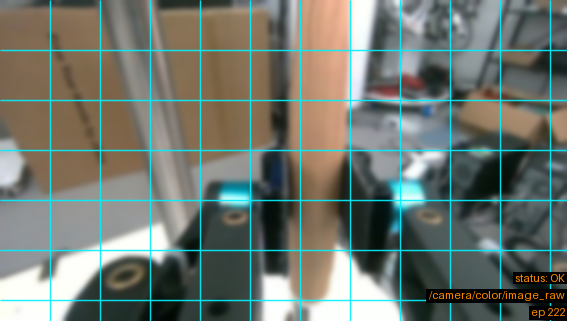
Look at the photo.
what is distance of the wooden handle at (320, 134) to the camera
0.1 meters

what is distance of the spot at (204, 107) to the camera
1.7 meters

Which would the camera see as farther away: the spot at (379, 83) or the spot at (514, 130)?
The spot at (379, 83)

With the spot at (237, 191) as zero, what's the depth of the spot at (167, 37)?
1.4 meters

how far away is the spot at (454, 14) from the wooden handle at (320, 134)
2.9 meters

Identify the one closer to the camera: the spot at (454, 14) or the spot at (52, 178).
The spot at (52, 178)

